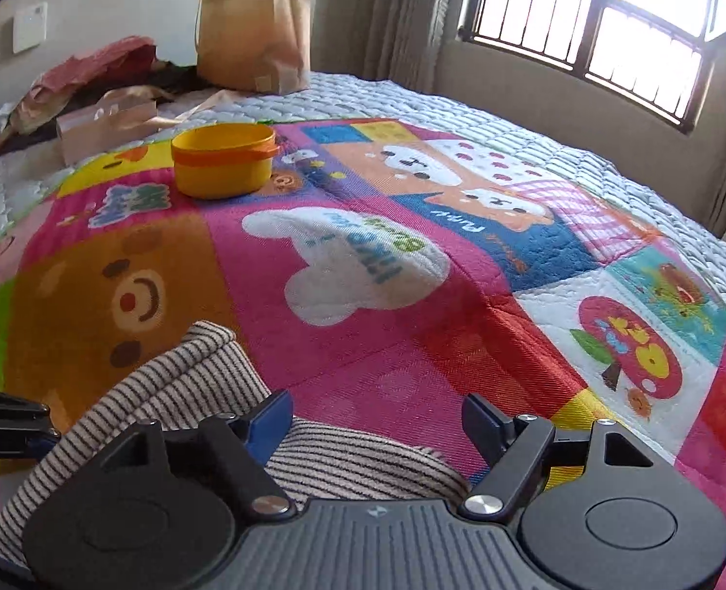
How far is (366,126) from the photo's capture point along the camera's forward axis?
62.9 cm

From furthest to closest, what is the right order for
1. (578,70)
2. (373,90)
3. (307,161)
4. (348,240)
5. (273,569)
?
(578,70), (373,90), (307,161), (348,240), (273,569)

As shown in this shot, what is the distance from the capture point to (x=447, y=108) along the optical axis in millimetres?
943

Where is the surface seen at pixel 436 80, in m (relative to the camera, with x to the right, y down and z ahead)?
(0.428, -1.307, 1.880)

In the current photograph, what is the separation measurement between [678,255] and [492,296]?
48.2 centimetres

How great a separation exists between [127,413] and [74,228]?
0.949ft

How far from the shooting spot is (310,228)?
274 mm

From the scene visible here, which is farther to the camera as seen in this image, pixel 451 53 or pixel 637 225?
pixel 451 53

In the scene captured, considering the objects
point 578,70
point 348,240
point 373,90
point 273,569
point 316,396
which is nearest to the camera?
point 273,569

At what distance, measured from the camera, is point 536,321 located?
252mm

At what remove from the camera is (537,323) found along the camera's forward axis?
0.25 meters

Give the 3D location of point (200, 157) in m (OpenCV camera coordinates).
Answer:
(-0.169, -0.144, 0.330)

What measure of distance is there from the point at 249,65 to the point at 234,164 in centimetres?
69.3

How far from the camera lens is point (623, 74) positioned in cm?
131.8

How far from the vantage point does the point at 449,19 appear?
161.9 cm

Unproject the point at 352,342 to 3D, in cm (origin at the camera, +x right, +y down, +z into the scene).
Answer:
(-0.6, 2.8, 21.5)

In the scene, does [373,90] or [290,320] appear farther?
[373,90]

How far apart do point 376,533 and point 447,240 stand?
26.6 cm

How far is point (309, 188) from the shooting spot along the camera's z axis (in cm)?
40.1

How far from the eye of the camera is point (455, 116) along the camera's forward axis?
862 mm

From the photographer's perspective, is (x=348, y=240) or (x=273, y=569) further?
(x=348, y=240)

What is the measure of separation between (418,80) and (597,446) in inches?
86.05

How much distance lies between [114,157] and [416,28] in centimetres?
191.5
